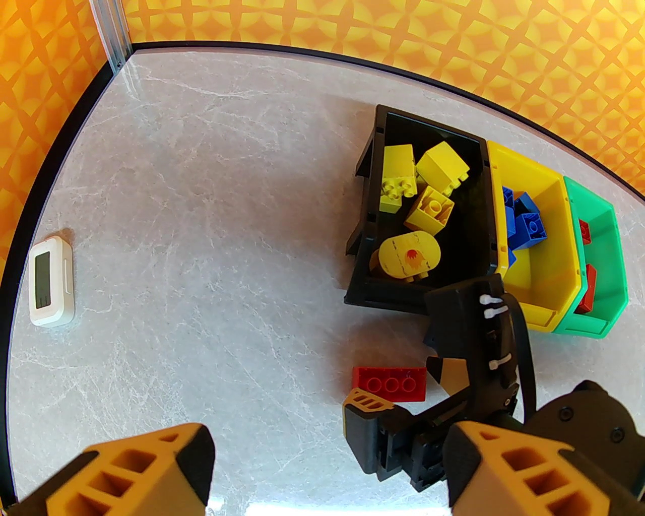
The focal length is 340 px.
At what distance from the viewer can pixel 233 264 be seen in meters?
0.31

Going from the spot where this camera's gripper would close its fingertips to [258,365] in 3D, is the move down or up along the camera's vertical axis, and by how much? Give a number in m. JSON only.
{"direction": "down", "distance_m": 0.039}

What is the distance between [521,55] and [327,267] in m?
0.42

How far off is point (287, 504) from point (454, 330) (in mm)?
224

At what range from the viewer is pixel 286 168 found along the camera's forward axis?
0.34 meters

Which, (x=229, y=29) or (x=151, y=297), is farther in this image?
(x=229, y=29)

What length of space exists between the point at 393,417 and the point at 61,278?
31.8 cm

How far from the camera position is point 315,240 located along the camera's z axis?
0.33 m

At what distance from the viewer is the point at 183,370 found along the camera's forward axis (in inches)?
10.87

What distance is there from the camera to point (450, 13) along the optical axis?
311mm

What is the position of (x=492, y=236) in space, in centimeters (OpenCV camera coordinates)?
(14.9, -2.9, 26.4)

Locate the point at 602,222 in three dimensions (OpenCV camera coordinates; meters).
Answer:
(0.392, -0.066, 0.333)

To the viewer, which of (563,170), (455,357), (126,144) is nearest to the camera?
(455,357)

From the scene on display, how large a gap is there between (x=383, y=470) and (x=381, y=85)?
1.442 ft

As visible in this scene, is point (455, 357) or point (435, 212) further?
point (435, 212)

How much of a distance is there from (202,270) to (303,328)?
0.11 metres

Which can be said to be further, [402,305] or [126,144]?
[126,144]

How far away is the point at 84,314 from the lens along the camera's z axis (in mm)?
273

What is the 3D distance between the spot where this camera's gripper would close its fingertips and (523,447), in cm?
6.4

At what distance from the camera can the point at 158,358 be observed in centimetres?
27.6

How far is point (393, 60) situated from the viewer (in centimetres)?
41.6

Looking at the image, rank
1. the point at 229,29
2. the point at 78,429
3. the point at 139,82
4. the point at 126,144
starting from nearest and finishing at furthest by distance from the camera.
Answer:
the point at 78,429
the point at 126,144
the point at 139,82
the point at 229,29

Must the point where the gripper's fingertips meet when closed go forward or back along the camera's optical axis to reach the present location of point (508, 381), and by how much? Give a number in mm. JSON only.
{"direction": "forward", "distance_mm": 87}

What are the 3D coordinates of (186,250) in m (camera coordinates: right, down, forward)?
(-0.129, -0.019, 0.307)

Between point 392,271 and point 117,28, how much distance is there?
1.748ft

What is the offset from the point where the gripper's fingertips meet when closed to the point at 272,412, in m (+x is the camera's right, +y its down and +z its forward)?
(-0.037, 0.080, 0.186)

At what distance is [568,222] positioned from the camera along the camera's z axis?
0.29 meters
